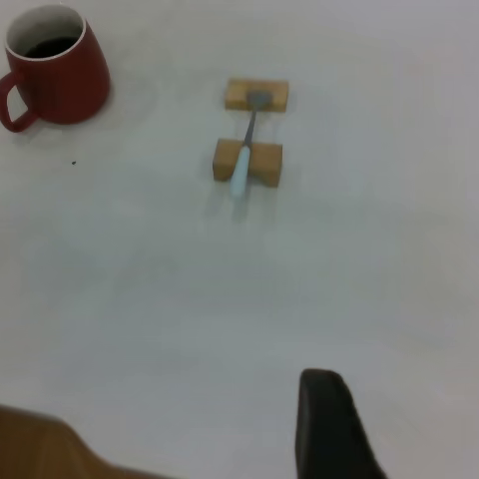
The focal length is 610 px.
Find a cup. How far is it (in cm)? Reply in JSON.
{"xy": [55, 70], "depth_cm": 56.2}
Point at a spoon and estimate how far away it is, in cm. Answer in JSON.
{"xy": [243, 149], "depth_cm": 54.6}
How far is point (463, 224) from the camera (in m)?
0.523
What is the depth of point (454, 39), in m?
0.630
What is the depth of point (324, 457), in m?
0.091
